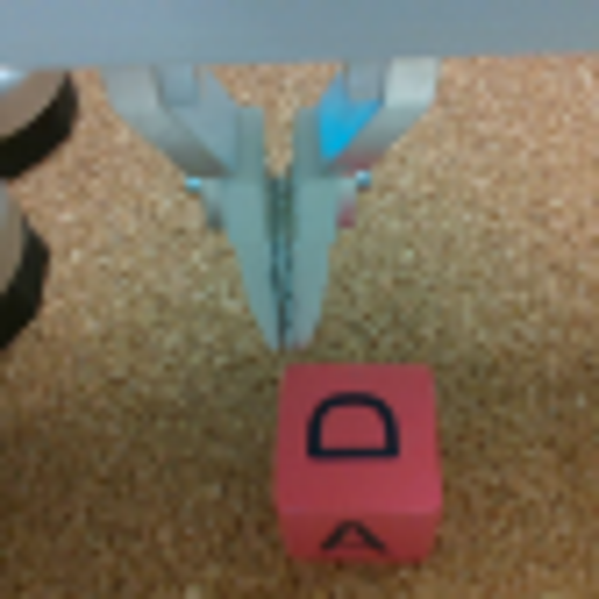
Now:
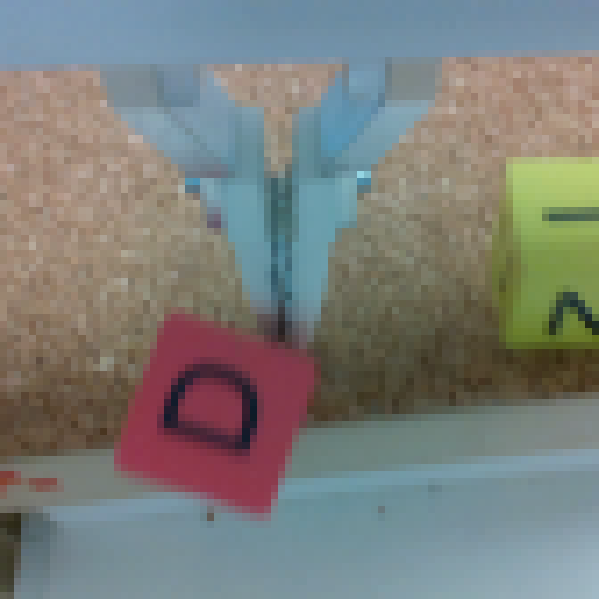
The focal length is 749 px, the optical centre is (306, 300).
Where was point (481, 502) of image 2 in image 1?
out of view
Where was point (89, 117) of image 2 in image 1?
[181, 274]
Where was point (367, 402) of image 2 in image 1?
out of view
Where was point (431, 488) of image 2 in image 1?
out of view
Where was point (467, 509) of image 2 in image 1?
out of view
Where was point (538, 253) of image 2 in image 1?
out of view
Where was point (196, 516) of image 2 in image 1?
out of view
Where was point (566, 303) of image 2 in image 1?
out of view
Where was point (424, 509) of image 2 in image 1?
out of view
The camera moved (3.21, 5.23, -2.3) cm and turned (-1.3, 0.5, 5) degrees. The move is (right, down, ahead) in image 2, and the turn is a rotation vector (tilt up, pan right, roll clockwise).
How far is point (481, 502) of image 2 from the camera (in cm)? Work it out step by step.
Same point in image 1: out of view, so can't triangulate
Depth by eye ≈ 28.7 cm
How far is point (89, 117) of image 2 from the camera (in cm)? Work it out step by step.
Same point in image 1: (181, 274)
Lens distortion: small
Without the rotation = (181, 274) rotated by (1.3, -0.5, -5) degrees = (172, 268)
Parallax in y = 268 - 117 = 151 px
Pixels from centre = 268 - 300 = -32 px
Depth = (focal length * move down - pixels from centre * move ahead) / parallax = (749 * 5.23 - (-32) * (-2.3)) / 151 = (3917.27 - 73.6) / 151 = 3843.67 / 151 = 25.5 cm
